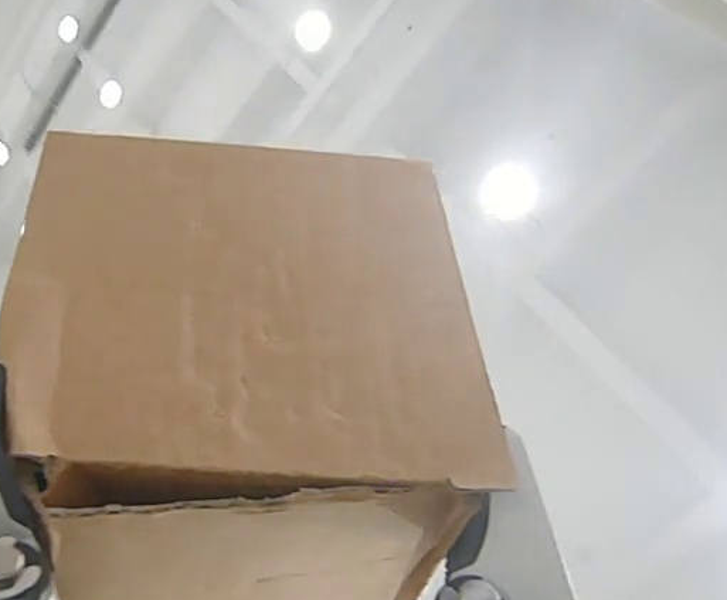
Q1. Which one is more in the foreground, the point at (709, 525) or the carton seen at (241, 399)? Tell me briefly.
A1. The carton seen at (241, 399) is closer.

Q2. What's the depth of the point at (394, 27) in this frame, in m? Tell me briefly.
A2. 7.53 m or so.

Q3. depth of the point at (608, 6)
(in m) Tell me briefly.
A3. Maybe 6.94 m.

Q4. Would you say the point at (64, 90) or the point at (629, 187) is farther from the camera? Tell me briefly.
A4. The point at (64, 90) sits farther back.

